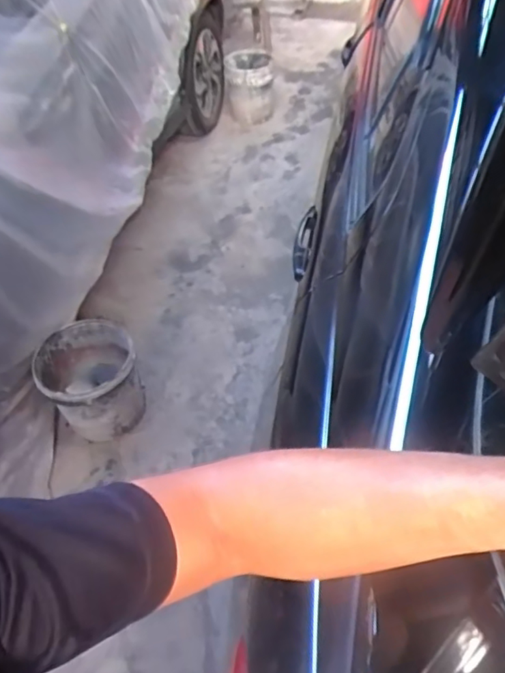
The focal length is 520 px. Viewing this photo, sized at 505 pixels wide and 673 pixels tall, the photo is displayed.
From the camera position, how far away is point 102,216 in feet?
5.113

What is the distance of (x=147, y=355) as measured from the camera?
1.899 metres

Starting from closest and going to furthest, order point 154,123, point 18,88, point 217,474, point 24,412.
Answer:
1. point 217,474
2. point 18,88
3. point 24,412
4. point 154,123

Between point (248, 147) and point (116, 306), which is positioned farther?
point (248, 147)

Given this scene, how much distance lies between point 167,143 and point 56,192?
47.32 inches

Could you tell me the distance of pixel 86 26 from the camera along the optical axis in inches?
61.38

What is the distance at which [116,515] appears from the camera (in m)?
0.303

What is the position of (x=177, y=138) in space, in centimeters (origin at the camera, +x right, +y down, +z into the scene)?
(-36.2, -95.6, 250.7)

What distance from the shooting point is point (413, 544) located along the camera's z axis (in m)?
0.279

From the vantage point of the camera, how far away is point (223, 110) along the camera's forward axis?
8.896ft

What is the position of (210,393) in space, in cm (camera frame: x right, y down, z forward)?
(-14.4, 19.6, 178.2)

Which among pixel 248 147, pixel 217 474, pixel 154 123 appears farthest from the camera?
pixel 248 147

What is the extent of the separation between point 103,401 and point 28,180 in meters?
0.617

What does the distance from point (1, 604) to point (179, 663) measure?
1212 millimetres

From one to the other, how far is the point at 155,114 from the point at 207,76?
65.9 cm

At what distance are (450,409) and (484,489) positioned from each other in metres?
0.240

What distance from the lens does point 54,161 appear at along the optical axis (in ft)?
4.643

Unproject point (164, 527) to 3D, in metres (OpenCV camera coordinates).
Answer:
(-0.054, 0.116, 0.316)

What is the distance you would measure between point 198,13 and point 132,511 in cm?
238.9

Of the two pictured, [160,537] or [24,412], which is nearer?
[160,537]

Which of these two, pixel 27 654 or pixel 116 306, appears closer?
pixel 27 654

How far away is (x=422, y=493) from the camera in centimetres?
27.2

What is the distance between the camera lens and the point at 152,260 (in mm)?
2177
